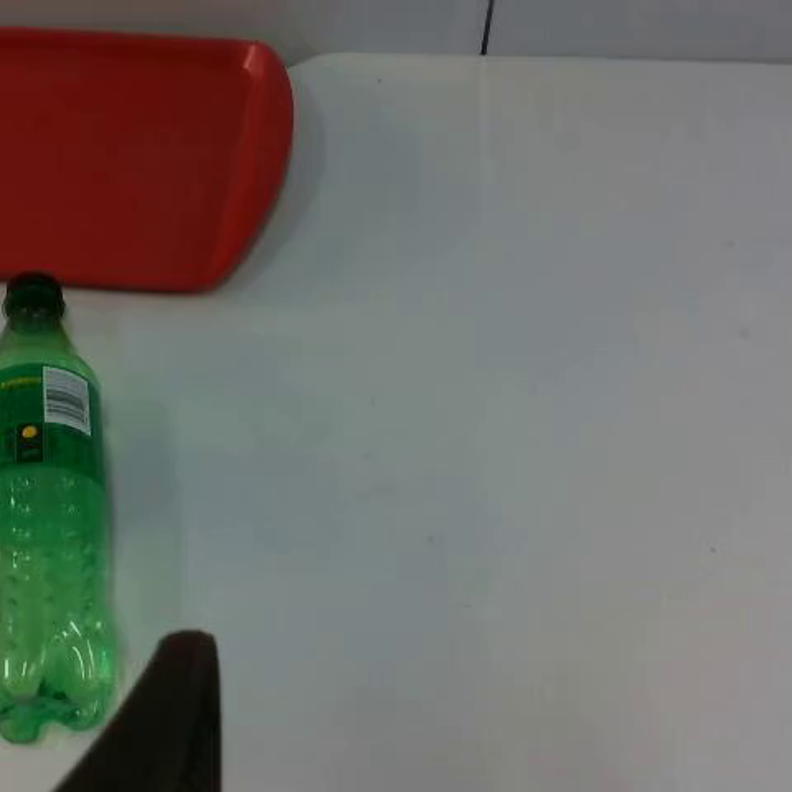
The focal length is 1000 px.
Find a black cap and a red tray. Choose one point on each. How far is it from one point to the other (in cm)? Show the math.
Black cap: pixel (35, 292), depth ≈ 51.7 cm
Red tray: pixel (116, 160), depth ≈ 65.3 cm
Difference across the image ≈ 10.6 cm
Depth difference = 65.3 − 51.7 = 13.6 cm
Distance = √(difference across the image² + depth difference²) = √(10.6² + 13.6²) = 17.2 cm
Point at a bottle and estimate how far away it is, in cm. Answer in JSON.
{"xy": [35, 650], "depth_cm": 38.7}
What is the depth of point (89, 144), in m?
0.666
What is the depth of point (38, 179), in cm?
64.3
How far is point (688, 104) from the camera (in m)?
0.687
